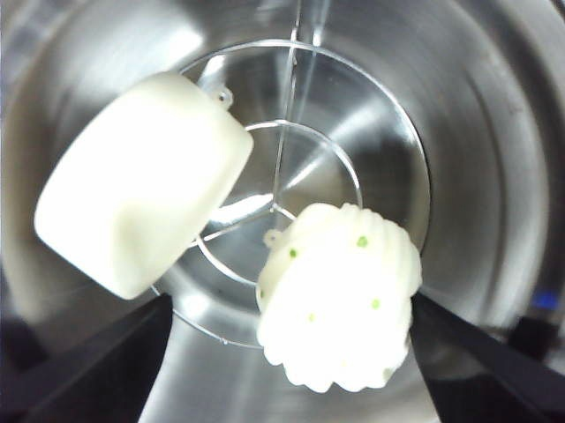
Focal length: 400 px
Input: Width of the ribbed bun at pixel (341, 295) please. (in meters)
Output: 0.046 m
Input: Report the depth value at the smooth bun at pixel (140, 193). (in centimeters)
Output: 9.7 cm
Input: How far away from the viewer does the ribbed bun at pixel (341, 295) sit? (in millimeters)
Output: 109 mm
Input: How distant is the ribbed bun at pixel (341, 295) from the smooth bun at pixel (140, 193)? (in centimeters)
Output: 5.9 cm
